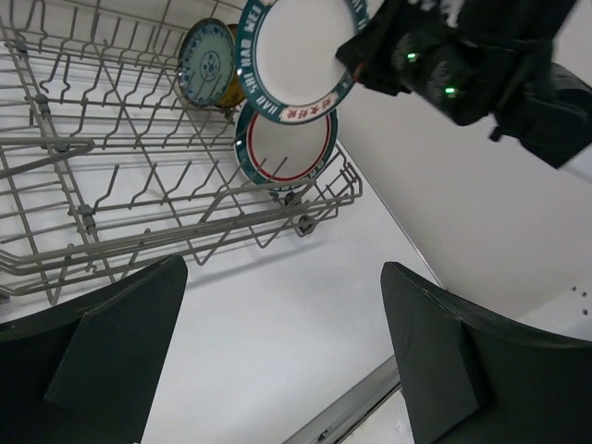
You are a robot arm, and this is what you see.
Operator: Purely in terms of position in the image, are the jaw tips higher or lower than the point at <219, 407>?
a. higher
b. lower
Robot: a
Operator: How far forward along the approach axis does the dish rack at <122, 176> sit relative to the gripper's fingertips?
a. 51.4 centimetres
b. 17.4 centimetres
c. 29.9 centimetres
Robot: c
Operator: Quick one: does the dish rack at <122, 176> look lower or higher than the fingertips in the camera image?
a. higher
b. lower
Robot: a
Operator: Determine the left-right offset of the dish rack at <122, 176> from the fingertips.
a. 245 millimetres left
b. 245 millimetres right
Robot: a
